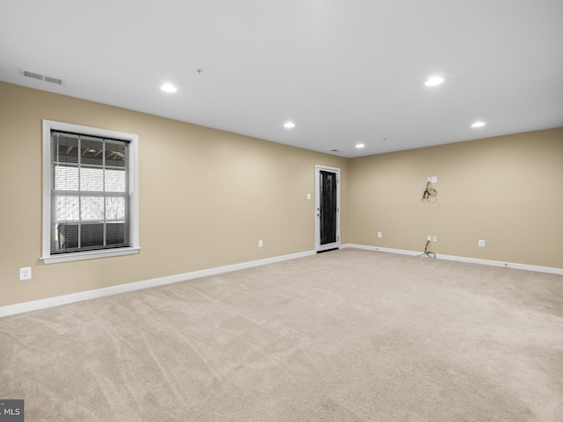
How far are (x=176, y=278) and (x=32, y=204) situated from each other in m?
1.97

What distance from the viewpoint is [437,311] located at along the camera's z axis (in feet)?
10.3

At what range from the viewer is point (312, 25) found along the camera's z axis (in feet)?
6.85

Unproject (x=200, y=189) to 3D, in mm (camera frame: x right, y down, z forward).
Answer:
(-1298, -346, 4528)

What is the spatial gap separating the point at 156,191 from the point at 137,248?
2.73ft

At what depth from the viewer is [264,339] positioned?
8.04 ft

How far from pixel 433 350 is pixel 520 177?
14.9 ft

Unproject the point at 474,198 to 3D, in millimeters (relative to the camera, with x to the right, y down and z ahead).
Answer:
(3730, -249, 5698)

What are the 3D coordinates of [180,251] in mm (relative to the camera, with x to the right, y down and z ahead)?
(-1526, 612, 4274)

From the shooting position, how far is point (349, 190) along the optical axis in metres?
7.70

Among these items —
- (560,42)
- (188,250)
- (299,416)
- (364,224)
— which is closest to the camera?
(299,416)

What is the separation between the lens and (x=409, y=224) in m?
6.60

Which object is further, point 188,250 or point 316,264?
point 316,264

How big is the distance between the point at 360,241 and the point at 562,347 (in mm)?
5115

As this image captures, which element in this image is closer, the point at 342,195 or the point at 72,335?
the point at 72,335

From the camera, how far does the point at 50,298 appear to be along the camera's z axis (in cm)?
313

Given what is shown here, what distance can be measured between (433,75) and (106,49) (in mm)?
3036

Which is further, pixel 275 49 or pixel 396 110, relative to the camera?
pixel 396 110

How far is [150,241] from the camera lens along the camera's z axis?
13.0 feet

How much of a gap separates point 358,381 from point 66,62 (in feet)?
11.6

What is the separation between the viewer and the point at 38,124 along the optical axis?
3074mm

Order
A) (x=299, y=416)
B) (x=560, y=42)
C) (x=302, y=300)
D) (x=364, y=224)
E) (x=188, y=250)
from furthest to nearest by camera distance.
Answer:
1. (x=364, y=224)
2. (x=188, y=250)
3. (x=302, y=300)
4. (x=560, y=42)
5. (x=299, y=416)

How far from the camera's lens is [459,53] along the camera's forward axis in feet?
8.22
